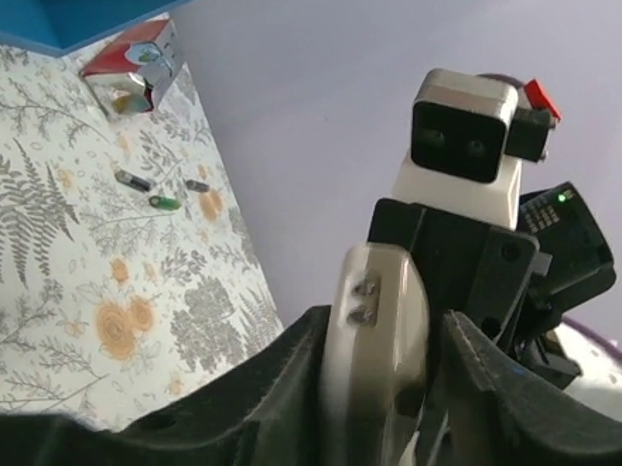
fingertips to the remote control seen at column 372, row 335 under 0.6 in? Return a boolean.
false
